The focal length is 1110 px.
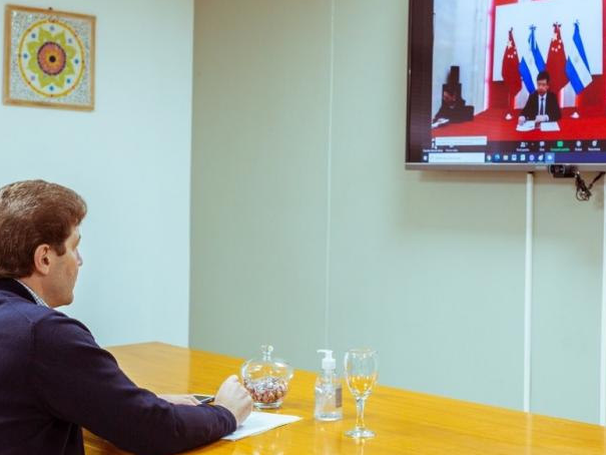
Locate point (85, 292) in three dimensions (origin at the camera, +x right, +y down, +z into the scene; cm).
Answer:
(-107, 32, 550)

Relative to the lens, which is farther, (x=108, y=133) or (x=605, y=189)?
(x=108, y=133)

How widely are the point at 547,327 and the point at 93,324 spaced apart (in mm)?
2348

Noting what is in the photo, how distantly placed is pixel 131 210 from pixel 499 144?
7.07 feet

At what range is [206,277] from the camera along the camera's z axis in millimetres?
5764

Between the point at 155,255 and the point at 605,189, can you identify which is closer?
the point at 605,189

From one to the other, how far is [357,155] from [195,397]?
2.42m

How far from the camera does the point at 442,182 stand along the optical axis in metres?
4.62

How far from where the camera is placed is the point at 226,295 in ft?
18.5

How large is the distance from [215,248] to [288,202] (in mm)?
600

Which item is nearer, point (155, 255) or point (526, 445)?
point (526, 445)

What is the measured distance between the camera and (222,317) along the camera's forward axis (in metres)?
5.67

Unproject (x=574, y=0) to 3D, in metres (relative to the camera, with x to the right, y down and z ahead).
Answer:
(0.99, -0.83, 4.04)

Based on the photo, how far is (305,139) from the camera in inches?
205

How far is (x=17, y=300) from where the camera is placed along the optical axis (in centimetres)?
233

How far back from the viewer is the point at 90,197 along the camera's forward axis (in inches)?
217

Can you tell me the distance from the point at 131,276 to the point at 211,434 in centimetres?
338

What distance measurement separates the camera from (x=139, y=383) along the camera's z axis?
9.90 ft

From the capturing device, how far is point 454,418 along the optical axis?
2.64 metres

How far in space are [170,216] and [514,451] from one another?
371 centimetres

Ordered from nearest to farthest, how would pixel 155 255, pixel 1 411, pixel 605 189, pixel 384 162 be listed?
pixel 1 411 < pixel 605 189 < pixel 384 162 < pixel 155 255

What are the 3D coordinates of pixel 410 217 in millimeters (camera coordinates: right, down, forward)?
(458, -41, 4748)

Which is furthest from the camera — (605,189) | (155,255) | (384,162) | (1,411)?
(155,255)
